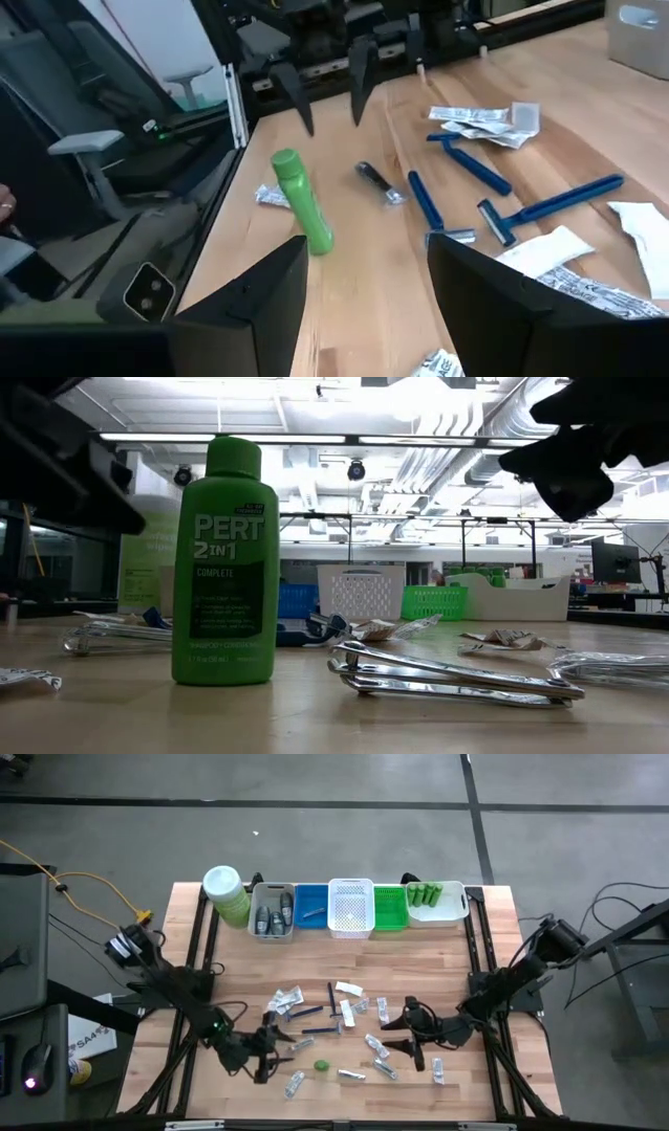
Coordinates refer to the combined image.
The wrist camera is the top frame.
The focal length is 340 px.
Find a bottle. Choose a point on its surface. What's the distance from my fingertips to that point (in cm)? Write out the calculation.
Where the fingertips would meet: pixel (373, 246), depth ≈ 10.9 cm
Bottle: pixel (301, 202), depth ≈ 26.9 cm
Ahead = object depth - fingertip depth = 26.9 - 10.9 = 16.0 cm
Right of the fingertips ≈ -4.2 cm
Down from the fingertips ≈ -0.7 cm
Distance = √(ahead² + right² + down²) = √(16.0² + (-4.2)² + (-0.7)²) = 16.6 cm
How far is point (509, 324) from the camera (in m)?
0.06
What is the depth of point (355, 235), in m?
0.32
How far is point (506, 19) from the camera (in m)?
0.63
